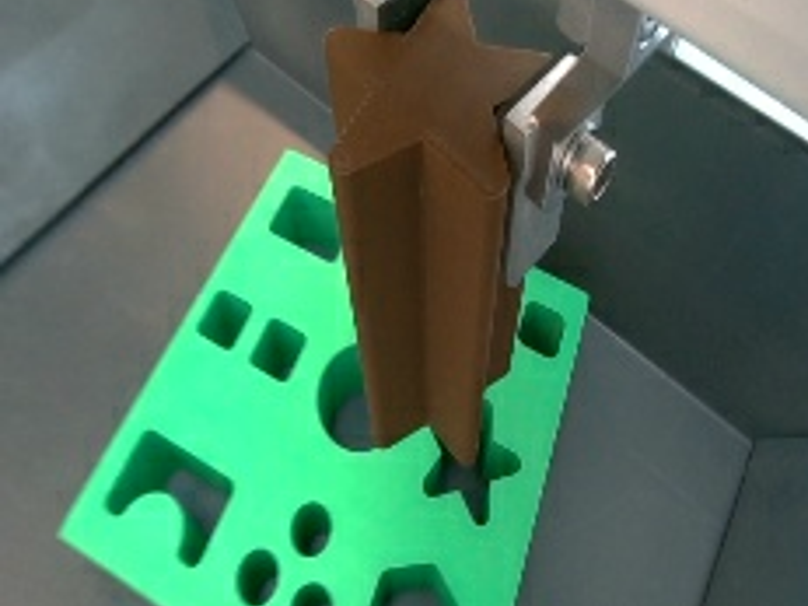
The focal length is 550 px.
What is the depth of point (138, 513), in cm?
29.1
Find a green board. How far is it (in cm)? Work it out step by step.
Position in the image: (239, 492)
Edges: (174, 343), (526, 552)
Apparent span = √((526 − 174)² + (552 − 343)²) = 409 px
True span ≈ 22.7 cm
Distance = focal length × true span / apparent span = 550 × 22.7 / 409 = 30.5 cm
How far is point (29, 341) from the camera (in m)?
0.38
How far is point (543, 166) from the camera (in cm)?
12.0
